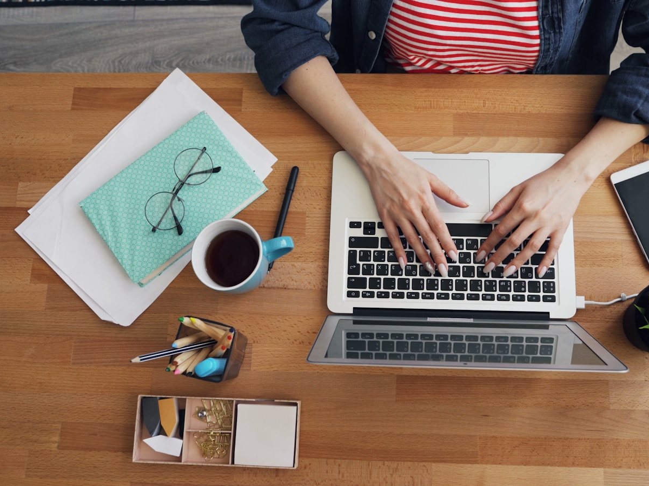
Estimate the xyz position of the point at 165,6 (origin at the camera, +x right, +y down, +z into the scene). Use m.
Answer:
(-0.59, -0.89, 1.84)

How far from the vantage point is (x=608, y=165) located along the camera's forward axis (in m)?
0.79

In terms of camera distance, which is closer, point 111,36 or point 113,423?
point 113,423

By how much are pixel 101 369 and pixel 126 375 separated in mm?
45

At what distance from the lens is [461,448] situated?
744mm

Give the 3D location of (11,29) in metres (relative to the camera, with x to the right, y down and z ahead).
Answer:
(-1.17, -0.81, 1.89)

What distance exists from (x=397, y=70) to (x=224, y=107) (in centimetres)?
41

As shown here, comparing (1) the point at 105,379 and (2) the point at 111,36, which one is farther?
(2) the point at 111,36

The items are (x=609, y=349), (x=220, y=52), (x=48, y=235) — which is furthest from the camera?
(x=220, y=52)

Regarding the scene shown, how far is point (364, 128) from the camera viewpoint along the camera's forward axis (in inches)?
32.7

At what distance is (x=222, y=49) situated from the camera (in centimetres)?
179

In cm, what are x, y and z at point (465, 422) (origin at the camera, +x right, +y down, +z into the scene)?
(23, 29, 75)

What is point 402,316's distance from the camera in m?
0.77

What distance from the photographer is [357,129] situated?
83cm

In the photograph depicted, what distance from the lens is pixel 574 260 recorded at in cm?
78

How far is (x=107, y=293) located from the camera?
0.85 metres

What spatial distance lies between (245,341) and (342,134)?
0.39m

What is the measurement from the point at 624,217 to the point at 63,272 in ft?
3.21

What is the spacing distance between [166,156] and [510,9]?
658mm

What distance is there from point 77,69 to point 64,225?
1223 mm

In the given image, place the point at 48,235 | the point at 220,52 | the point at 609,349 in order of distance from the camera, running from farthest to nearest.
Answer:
the point at 220,52
the point at 48,235
the point at 609,349

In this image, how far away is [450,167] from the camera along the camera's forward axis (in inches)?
32.8

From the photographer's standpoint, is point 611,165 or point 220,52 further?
point 220,52
